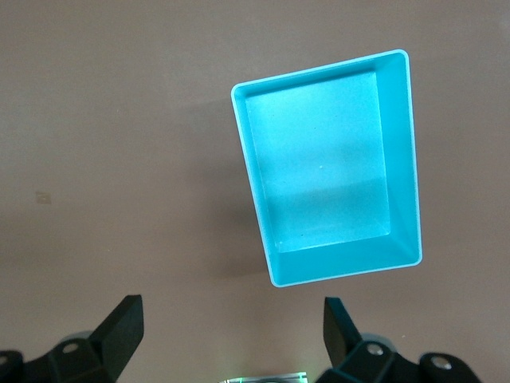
From the fingertips, how far forward (along the gripper axis) is the blue box located at 327,132? Answer in a sentence.
To be level with the blue box located at 327,132, the gripper must still advance 15.0 inches.
The blue box located at 327,132, relative to the gripper: left side or right side? Answer in a sentence.
Aligning the TCP with the blue box located at 327,132 requires a shift to the right.
